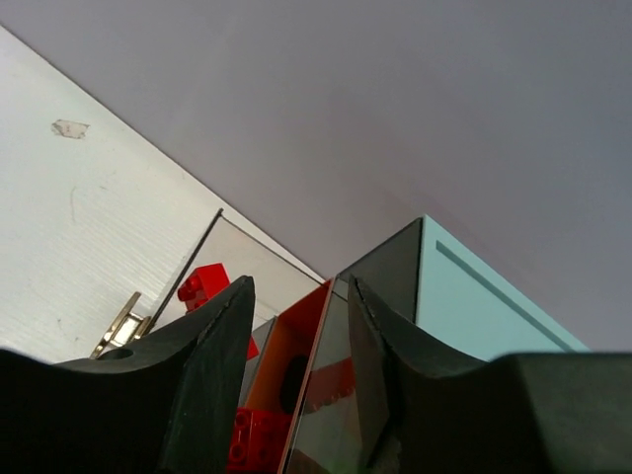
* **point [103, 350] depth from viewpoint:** 179 millimeters.
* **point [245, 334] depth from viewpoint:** 130 millimeters.
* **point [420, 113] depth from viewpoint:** 318 millimeters.
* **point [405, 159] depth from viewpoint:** 347 millimeters.
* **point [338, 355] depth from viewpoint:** 194 millimeters.
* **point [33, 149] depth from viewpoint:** 335 millimeters.
